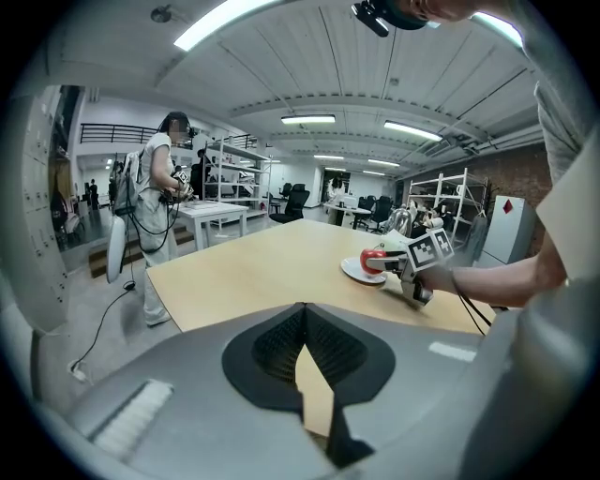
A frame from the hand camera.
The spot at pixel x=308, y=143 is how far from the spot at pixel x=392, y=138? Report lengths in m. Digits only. 2.83
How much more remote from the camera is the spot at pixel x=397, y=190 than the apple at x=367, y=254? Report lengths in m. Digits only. 4.40
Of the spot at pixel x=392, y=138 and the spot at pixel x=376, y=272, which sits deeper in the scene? spot at pixel x=392, y=138
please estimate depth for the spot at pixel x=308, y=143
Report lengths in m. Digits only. 4.65
